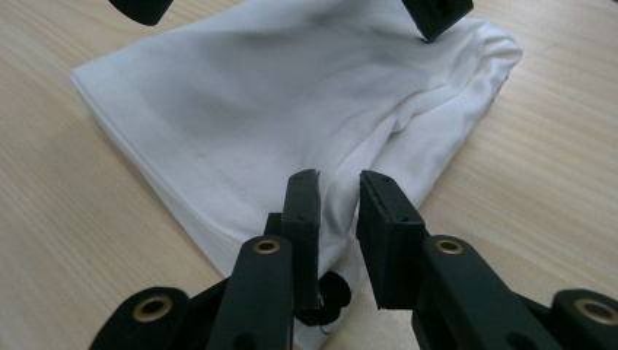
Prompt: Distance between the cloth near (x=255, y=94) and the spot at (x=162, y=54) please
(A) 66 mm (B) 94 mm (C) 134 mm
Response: A

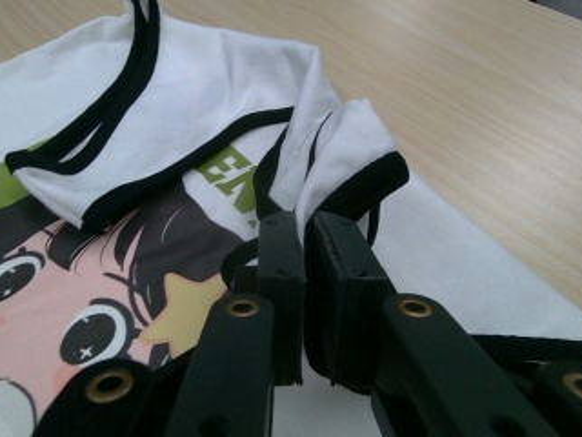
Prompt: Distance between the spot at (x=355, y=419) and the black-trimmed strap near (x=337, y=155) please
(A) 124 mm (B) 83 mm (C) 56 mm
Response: B

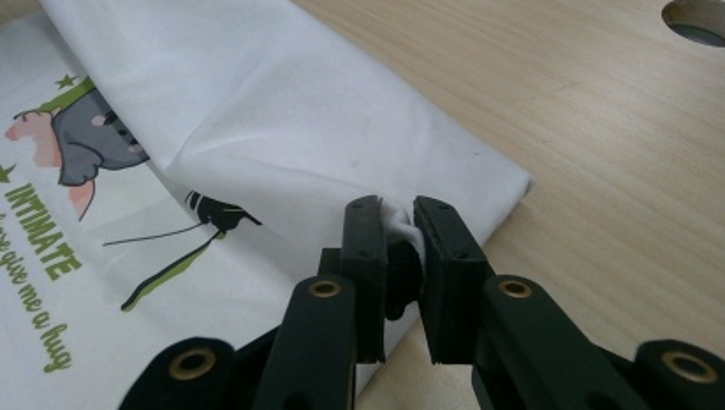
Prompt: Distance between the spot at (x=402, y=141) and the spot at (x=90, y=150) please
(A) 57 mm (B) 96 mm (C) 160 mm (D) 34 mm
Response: C

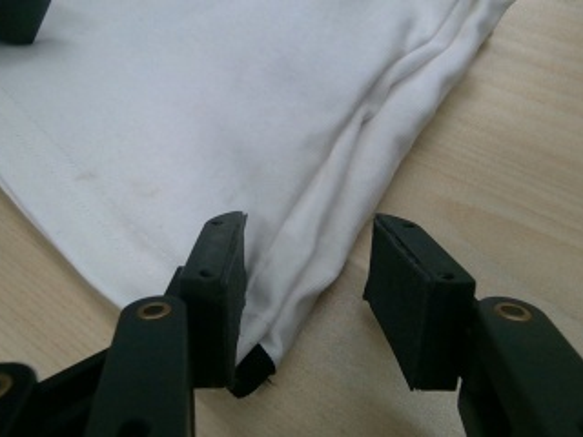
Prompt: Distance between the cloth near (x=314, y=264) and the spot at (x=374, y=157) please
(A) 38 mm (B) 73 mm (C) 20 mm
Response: A

